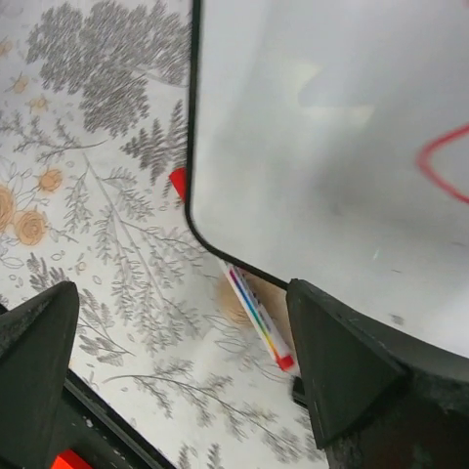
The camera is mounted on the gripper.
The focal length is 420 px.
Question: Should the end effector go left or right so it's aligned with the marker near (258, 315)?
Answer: right

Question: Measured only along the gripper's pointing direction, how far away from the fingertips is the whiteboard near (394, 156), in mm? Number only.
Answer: 42

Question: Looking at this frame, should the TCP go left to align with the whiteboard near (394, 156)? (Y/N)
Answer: N

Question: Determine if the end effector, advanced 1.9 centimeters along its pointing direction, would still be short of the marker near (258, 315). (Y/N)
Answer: Y

